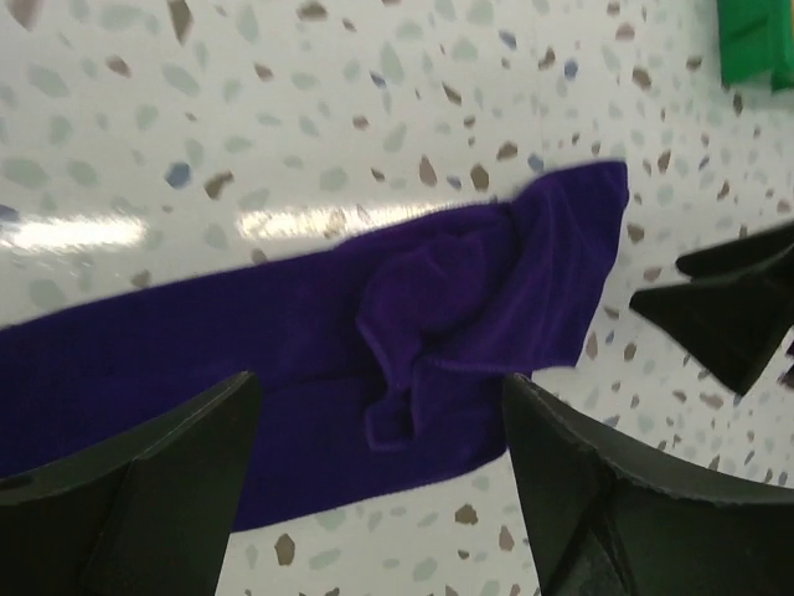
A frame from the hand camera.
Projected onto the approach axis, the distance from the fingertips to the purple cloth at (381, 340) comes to 8.8 cm.
